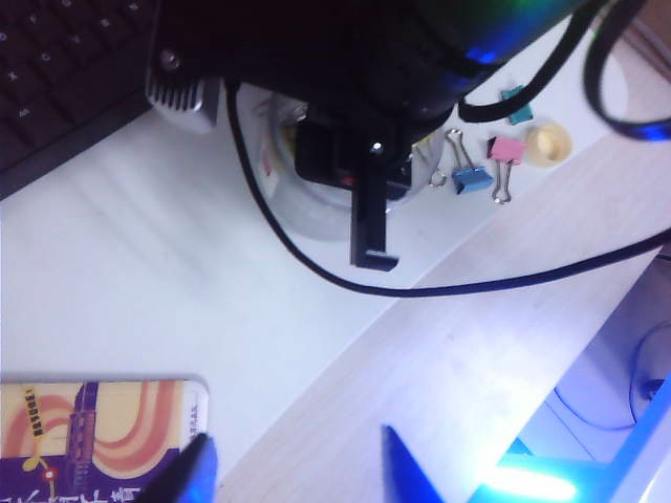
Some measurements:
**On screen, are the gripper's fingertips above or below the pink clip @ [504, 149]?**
The gripper's fingertips appear below the pink clip @ [504, 149] in the image.

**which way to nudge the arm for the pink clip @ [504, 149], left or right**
That's right.

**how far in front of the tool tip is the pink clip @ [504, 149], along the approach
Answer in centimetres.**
About 28.9 centimetres, forward only.

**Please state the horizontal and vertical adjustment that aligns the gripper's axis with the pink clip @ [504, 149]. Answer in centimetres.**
It's 12.7 centimetres to the right and 2.7 centimetres down in the gripper's frame.

